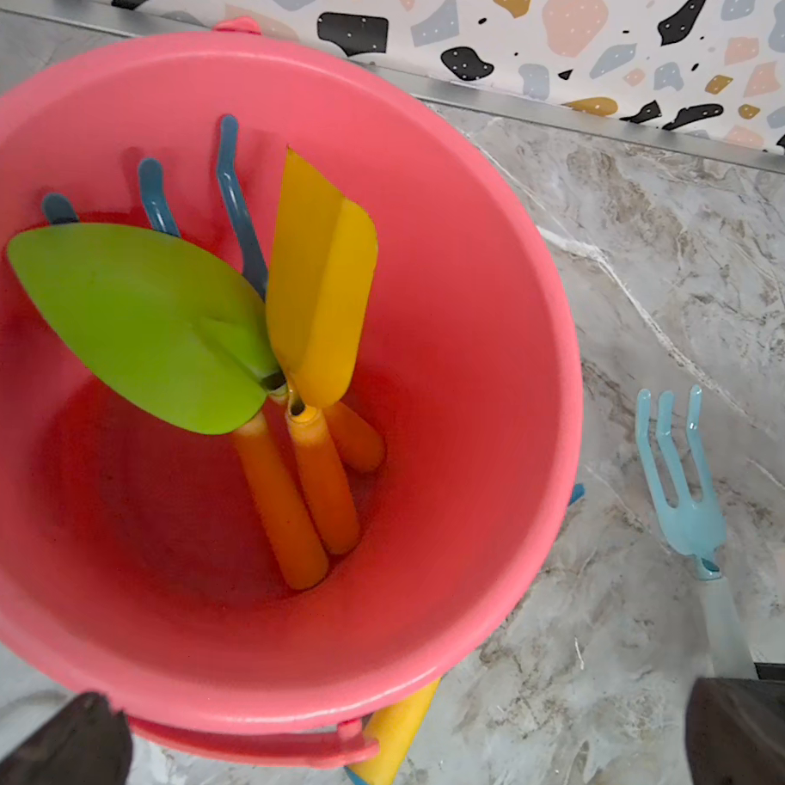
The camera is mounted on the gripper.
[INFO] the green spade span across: 60 mm
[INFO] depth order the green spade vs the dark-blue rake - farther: the dark-blue rake
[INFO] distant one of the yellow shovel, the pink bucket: the pink bucket
